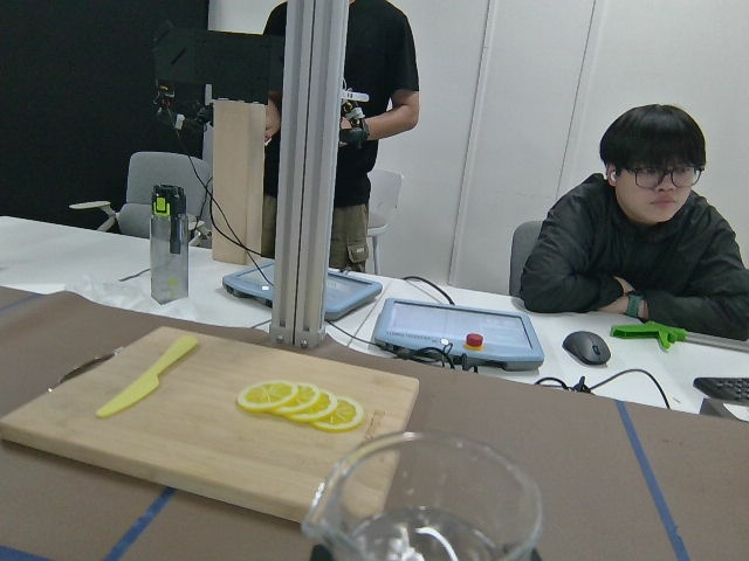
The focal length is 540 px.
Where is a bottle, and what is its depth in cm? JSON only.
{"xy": [167, 199], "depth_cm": 98.2}
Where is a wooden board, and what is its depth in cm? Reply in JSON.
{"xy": [185, 438], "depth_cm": 46.4}
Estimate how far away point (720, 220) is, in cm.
123.5
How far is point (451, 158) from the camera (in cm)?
249.3
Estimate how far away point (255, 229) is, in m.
1.41
